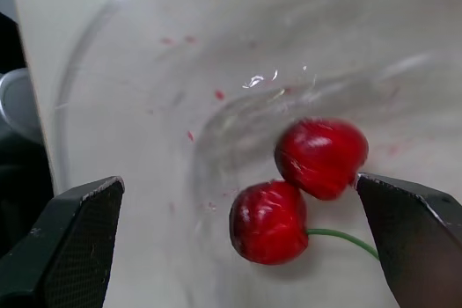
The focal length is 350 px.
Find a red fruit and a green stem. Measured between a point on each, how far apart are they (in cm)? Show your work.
Red fruit: at (268, 213), depth ≈ 12.5 cm
Green stem: at (326, 232), depth ≈ 14.0 cm
Offset across the image ≈ 2.8 cm
Depth offset = 14.0 - 12.5 = 1.5 cm
Straight-line distance = √(offset across the image² + depth offset²) = √(2.8² + 1.5²) = 3.2 cm
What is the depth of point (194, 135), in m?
0.16
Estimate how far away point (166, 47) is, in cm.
16.8
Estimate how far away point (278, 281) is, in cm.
14.5
